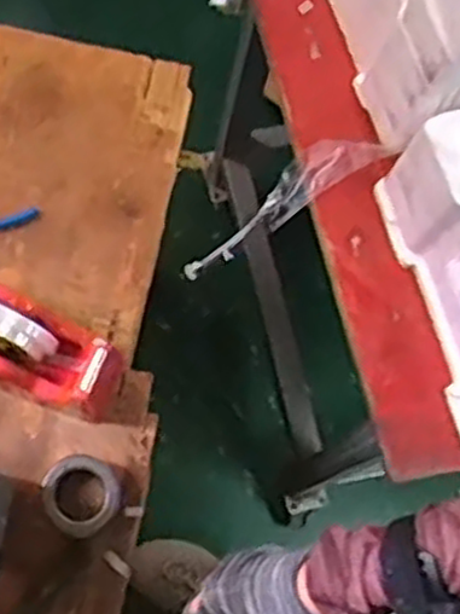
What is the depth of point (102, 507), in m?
0.764
